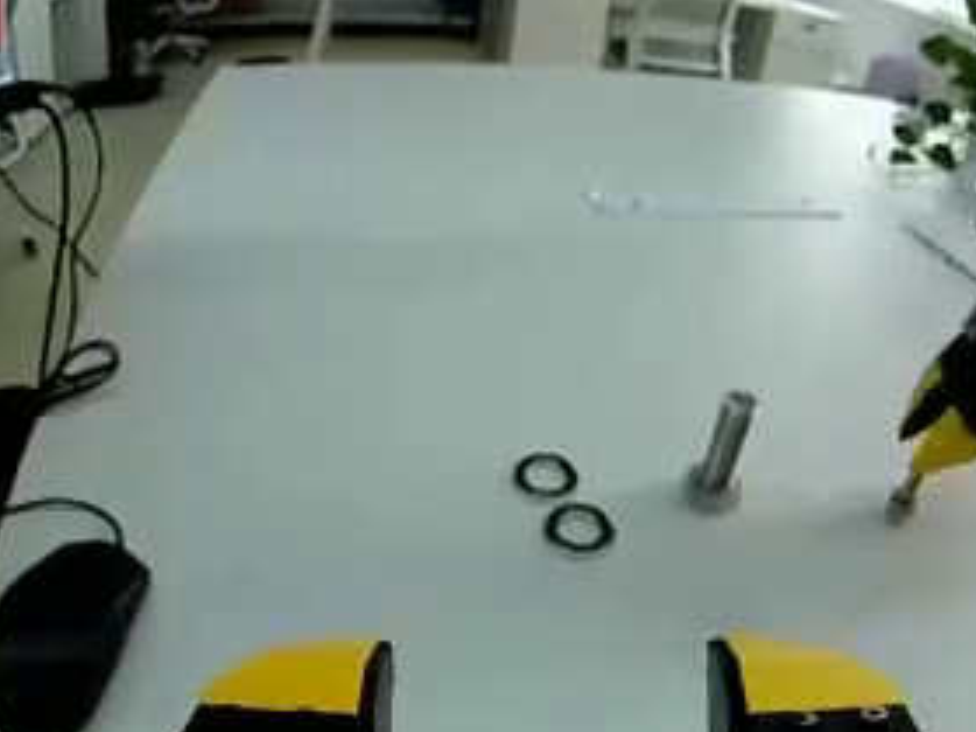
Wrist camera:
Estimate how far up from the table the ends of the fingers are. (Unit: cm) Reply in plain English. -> I'd estimate 17.2 cm.
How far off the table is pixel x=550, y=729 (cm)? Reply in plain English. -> Its height is 0.0 cm.
